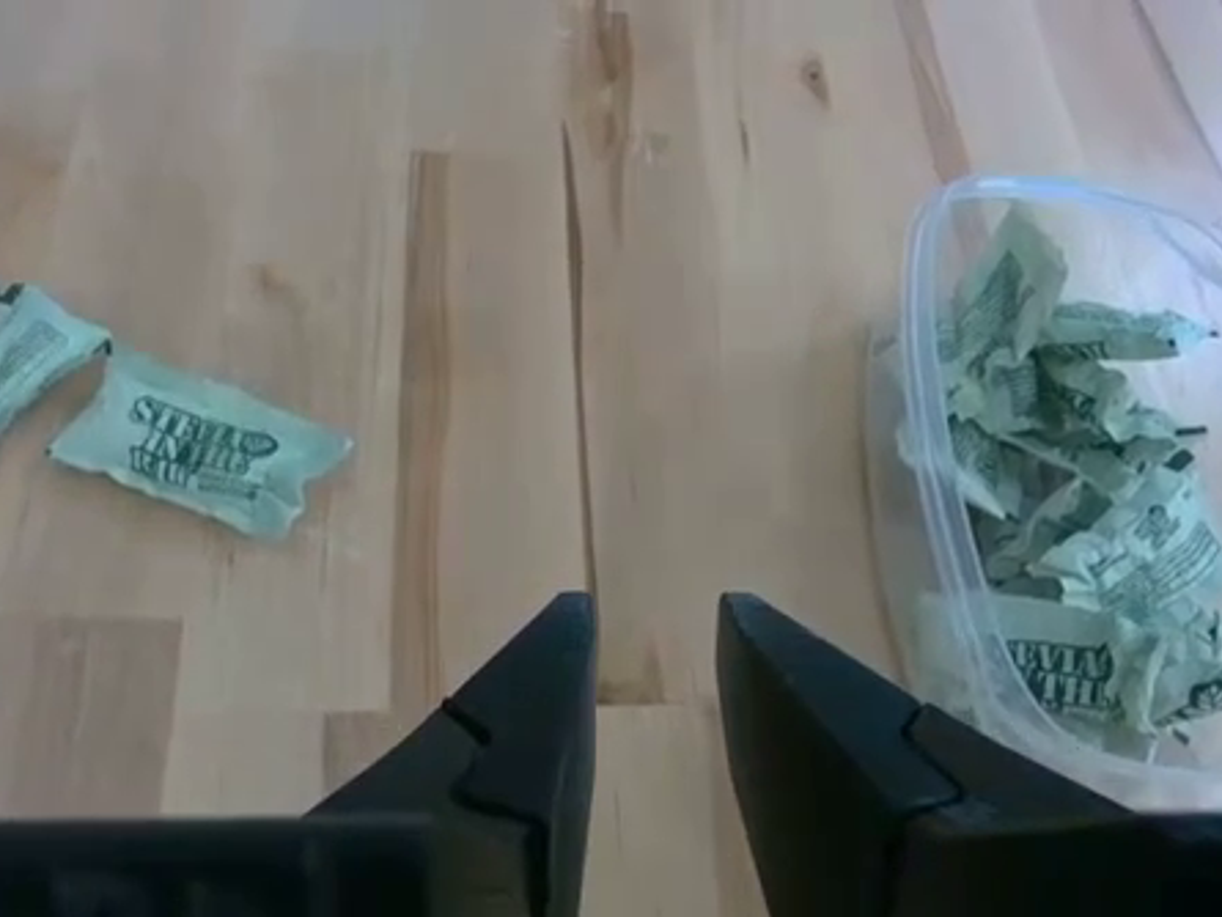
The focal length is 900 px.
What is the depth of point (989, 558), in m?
0.20
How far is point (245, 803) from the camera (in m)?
0.18
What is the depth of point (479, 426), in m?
0.22
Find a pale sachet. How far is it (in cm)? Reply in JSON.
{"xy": [177, 435], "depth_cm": 19.8}
